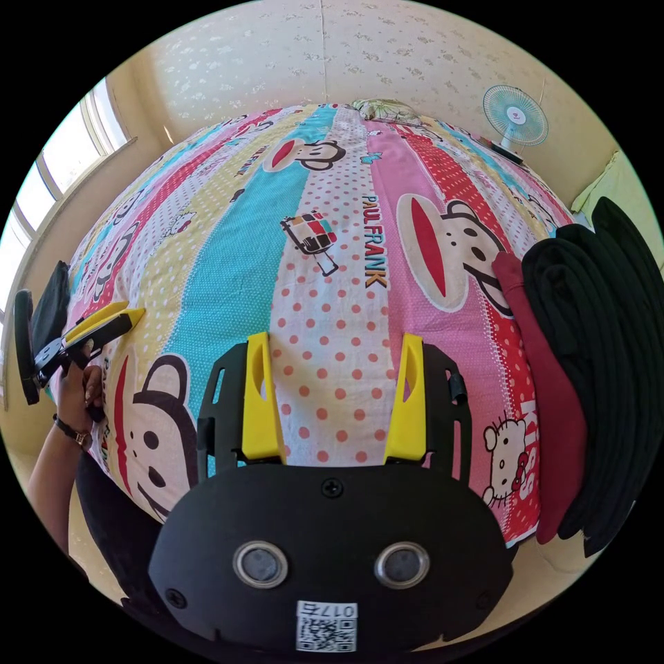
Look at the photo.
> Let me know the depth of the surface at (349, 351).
Somewhere near 5.5in.
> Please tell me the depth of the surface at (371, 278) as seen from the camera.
6.4in.
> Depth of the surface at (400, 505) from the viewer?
The surface at (400, 505) sits about 1.6in away.
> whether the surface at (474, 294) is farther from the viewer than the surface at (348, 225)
No.
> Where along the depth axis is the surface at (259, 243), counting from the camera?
Estimated at 7.1in.
